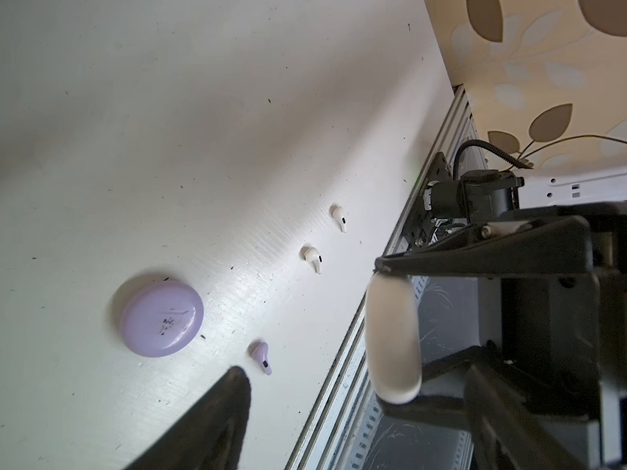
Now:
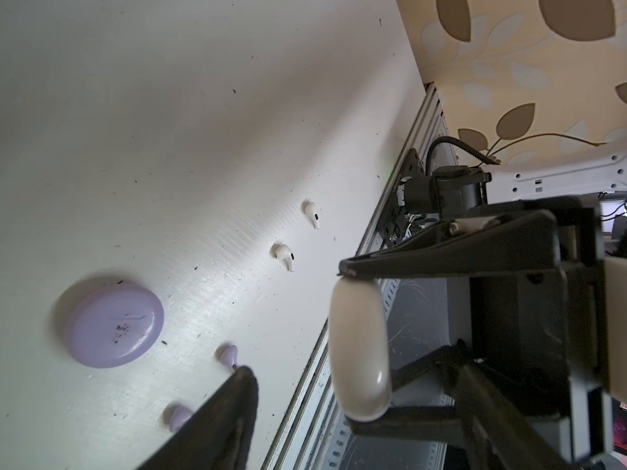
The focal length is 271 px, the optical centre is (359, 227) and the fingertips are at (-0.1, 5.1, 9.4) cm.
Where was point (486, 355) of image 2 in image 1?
[516, 357]
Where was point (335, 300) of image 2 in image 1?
[371, 293]
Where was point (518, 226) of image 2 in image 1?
[550, 231]
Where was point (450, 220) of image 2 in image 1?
[483, 224]
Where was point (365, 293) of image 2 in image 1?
[399, 288]
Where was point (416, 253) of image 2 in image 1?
[448, 253]
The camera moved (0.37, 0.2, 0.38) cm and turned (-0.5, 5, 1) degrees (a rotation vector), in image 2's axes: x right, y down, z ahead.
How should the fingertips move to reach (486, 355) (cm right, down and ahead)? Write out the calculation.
Same point in image 1: (516, 357)
Lens distortion: small
With the camera's turn undone = (516, 357) rotated by (0.5, -5, -1) degrees = (487, 346)
Shift in y = 346 - 355 = -9 px, too small to triangulate
Depth by eye ≈ 14.3 cm
Right of the camera ≈ 6.7 cm
Down from the camera ≈ 6.3 cm
From the fingertips = (right, down, depth) - fingertips = (6.7, 6.3, 14.3) - (-0.1, 5.1, 9.4) = (6.8, 1.2, 4.9) cm
Between the fingers? no
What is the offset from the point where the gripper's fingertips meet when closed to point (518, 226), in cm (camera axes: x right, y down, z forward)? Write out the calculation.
Same point in image 1: (550, 231)
Lens distortion: small
With the camera's turn undone = (550, 231) rotated by (0.5, -5, -1) degrees = (517, 226)
Shift in x = 517 - 518 = -1 px, too small to triangulate
Depth by eye ≈ 9.9 cm
Right of the camera = (x - centre x) × depth / focal length = (518 - 359) × 9.9 / 271 = 5.8 cm
Down from the camera = (y - centre y) × depth / focal length = (226 - 227) × 9.9 / 271 = 0.0 cm
From the fingertips = (right, down, depth) - fingertips = (5.8, 0.0, 9.9) - (-0.1, 5.1, 9.4) = (5.9, -5.1, 0.5) cm
Between the fingers? no
